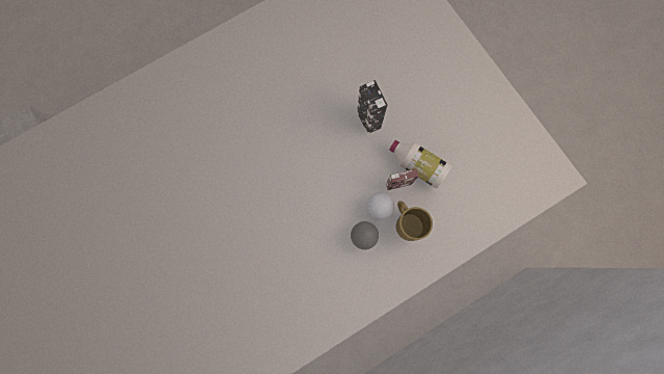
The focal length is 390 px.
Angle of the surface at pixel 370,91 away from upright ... 89 degrees
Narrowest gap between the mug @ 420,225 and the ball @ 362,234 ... 46 millimetres
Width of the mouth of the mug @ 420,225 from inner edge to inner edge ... 66 millimetres
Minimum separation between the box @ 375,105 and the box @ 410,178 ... 136 millimetres
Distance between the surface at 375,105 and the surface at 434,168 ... 207 millimetres
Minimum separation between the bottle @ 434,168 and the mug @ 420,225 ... 73 millimetres
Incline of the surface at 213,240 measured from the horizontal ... 0 degrees
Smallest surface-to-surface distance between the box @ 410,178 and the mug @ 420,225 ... 38 millimetres
